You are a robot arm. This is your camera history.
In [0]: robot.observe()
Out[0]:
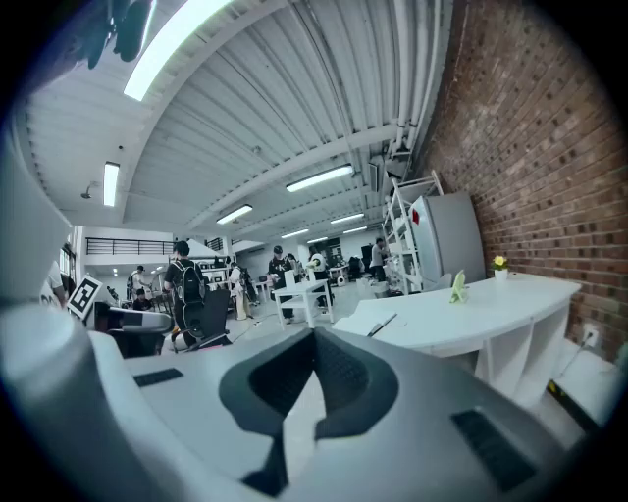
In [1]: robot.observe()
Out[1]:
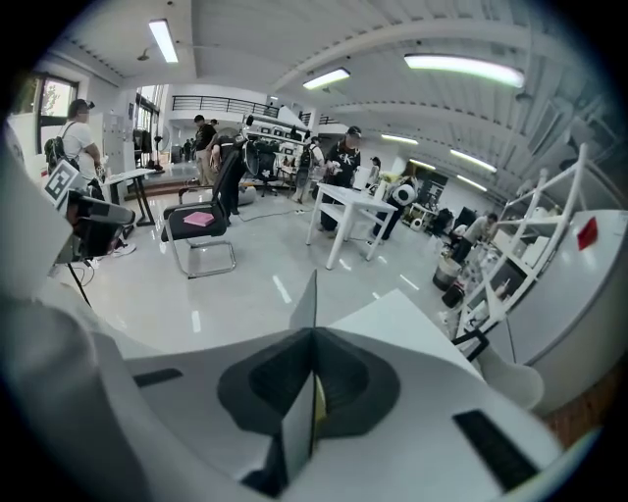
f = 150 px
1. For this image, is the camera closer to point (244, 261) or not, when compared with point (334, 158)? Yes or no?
yes
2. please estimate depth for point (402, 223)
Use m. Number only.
4.66
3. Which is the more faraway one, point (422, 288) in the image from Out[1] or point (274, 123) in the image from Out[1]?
point (274, 123) in the image from Out[1]
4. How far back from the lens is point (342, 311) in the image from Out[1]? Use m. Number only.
1.22
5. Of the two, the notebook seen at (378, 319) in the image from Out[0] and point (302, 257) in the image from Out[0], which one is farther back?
point (302, 257) in the image from Out[0]
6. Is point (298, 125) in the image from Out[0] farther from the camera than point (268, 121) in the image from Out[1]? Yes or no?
no
